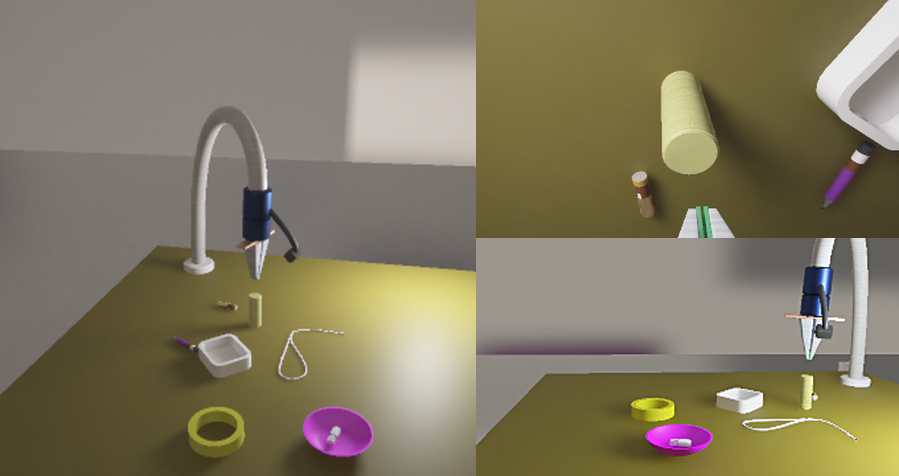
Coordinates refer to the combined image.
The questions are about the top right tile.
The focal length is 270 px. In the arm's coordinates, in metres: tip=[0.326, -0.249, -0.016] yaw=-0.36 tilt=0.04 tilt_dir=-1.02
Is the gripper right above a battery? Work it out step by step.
Battery: pixel (644, 194)
Spot straight below the gripper: (690, 154)
Gap right in the picture ≈ -0.036 m
Gap up in the picture ≈ -0.096 m
Picture right, in the arm's axes = (cos(yaw), sin(yaw)) = (cos(-0.36), sin(-0.36)) = (0.936, -0.352)
Picture up, in the arm's axes = (-sin(yaw), cos(yaw)) = (0.352, 0.936)
Move = gap right × picture right + gap up × picture up = -0.036 × (0.936, -0.352) + (-0.096) × (0.352, 0.936) = (-0.067, -0.077) m
Target = tip + move = (0.326, -0.249) + (-0.067, -0.077) = (0.259, -0.326) m
Distance to move = √((-0.067)² + (-0.077)²) = 0.102 m
Lined up (within 0.02 m)? 0.102 ≥ 0.02, so no
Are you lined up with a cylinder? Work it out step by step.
Cylinder: pixel (686, 125)
Spot straight below the gripper: (690, 154)
Gap right in the picture ≈ -0.002 m
Gap up in the picture ≈ 0.014 m
Picture right, in the arm's axes = (cos(yaw), sin(yaw)) = (cos(-0.36), sin(-0.36)) = (0.936, -0.352)
Picture up, in the arm's axes = (-sin(yaw), cos(yaw)) = (0.352, 0.936)
Move = gap right × picture right + gap up × picture up = -0.002 × (0.936, -0.352) + 0.014 × (0.352, 0.936) = (0.003, 0.014) m
Target = tip + move = (0.326, -0.249) + (0.003, 0.014) = (0.329, -0.235) m
Distance to move = √(0.003² + 0.014²) = 0.014 m
Lined up (within 0.02 m)? 0.014 < 0.02, so yes
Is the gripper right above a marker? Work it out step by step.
Marker: pixel (848, 172)
Spot straight below the gripper: (690, 154)
Gap right in the picture ≈ 0.156 m
Gap up in the picture ≈ -0.083 m
Picture right, in the arm's axes = (cos(yaw), sin(yaw)) = (cos(-0.36), sin(-0.36)) = (0.936, -0.352)
Picture up, in the arm's axes = (-sin(yaw), cos(yaw)) = (0.352, 0.936)
Move = gap right × picture right + gap up × picture up = 0.156 × (0.936, -0.352) + (-0.083) × (0.352, 0.936) = (0.117, -0.133) m
Target = tip + move = (0.326, -0.249) + (0.117, -0.133) = (0.443, -0.382) m
Distance to move = √(0.117² + (-0.133)²) = 0.177 m
Lined up (within 0.02 m)? 0.177 ≥ 0.02, so no
